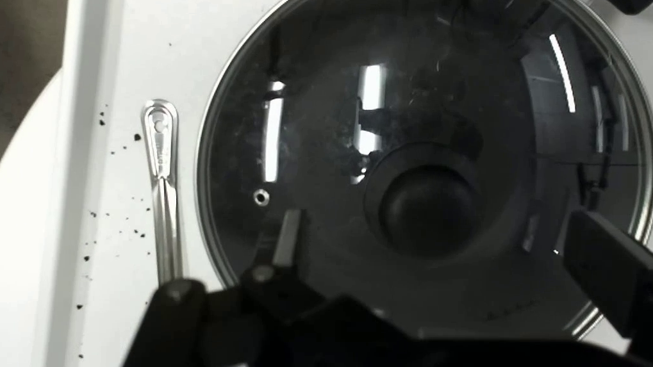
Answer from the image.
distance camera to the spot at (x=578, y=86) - 254 mm
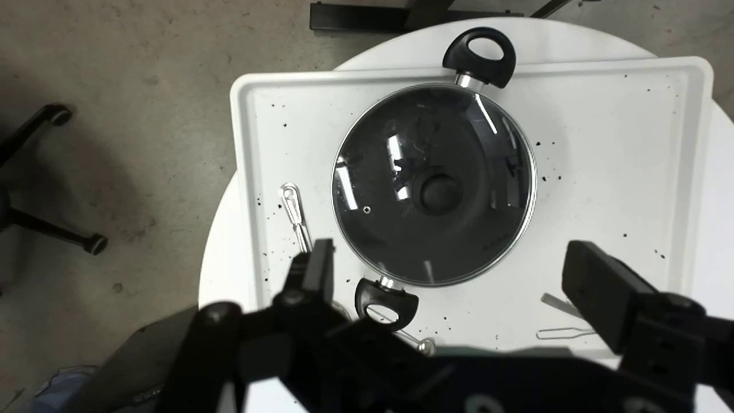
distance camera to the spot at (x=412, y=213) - 527 mm
